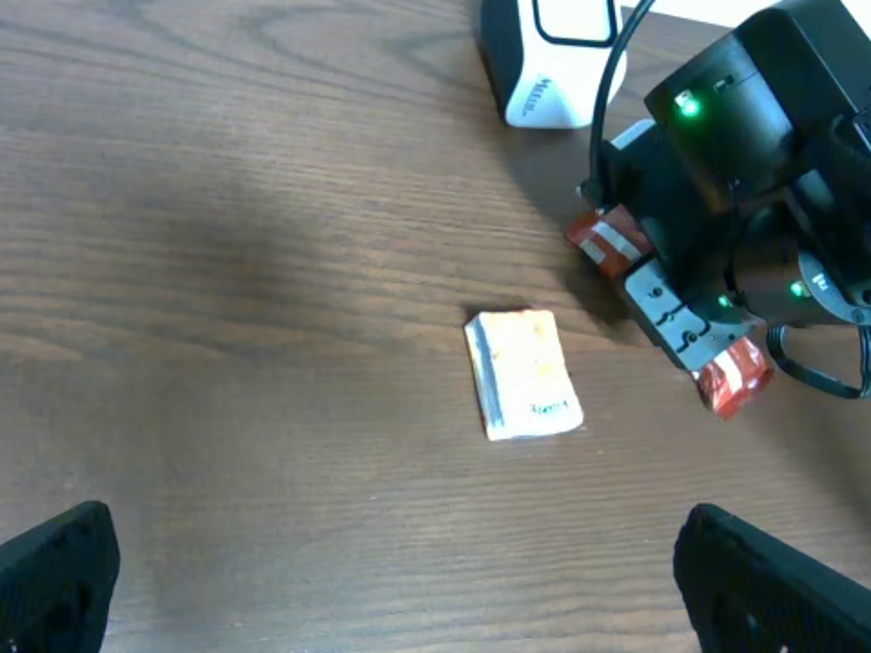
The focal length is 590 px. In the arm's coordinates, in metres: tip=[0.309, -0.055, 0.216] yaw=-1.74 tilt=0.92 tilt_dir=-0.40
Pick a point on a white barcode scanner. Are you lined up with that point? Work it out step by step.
White barcode scanner: pixel (547, 37)
Going straight down, the gripper lands at: (259, 577)
Offset right in the image ≈ 0.150 m
Offset up in the image ≈ 0.345 m
Image right, in the arm's axes = (cos(yaw), sin(yaw)) = (cos(-1.74), sin(-1.74)) = (-0.168, -0.986)
Image up, in the arm's axes = (-sin(yaw), cos(yaw)) = (0.986, -0.168)
Move = offset right × image right + offset up × image up = 0.150 × (-0.168, -0.986) + 0.345 × (0.986, -0.168) = (0.315, -0.206) m
Goal = tip + move = (0.309, -0.055) + (0.315, -0.206) = (0.624, -0.261) m
Distance to move = √(0.315² + (-0.206)²) = 0.376 m
Lined up (within 0.02 m)? 0.376 ≥ 0.02, so no
